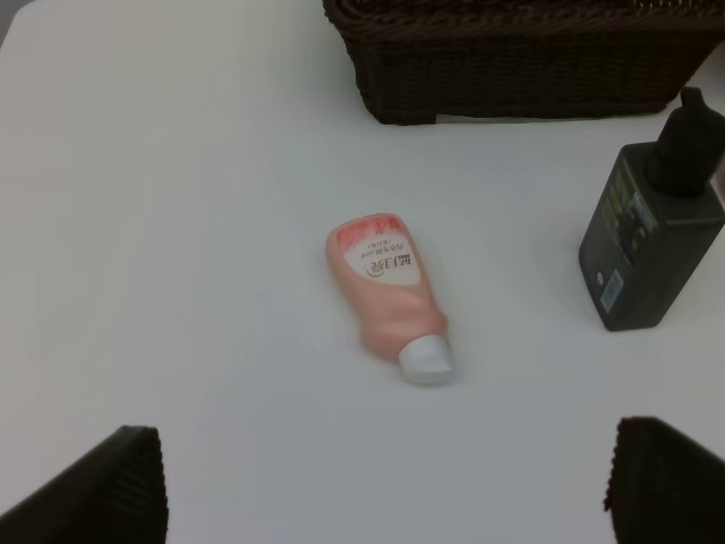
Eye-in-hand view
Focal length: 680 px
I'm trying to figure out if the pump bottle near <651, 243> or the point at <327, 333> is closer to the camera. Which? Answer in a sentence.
Of the pump bottle near <651, 243> and the point at <327, 333>, nearest the camera position is the pump bottle near <651, 243>.

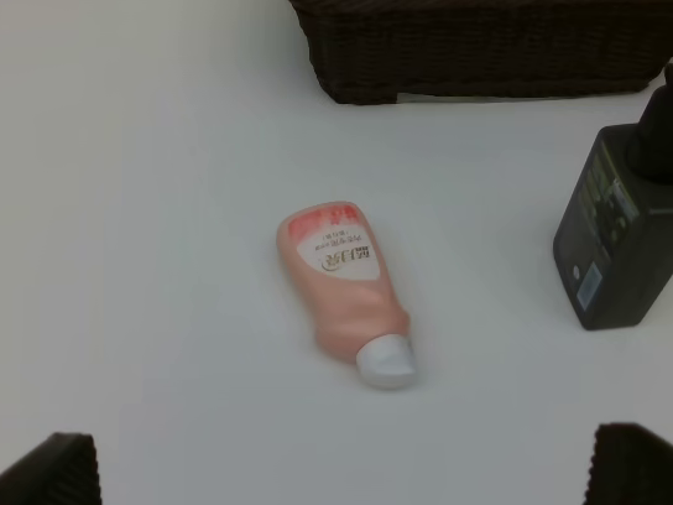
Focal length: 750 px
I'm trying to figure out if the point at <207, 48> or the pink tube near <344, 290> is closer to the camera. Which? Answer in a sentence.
Of the point at <207, 48> and the pink tube near <344, 290>, nearest the camera position is the pink tube near <344, 290>.

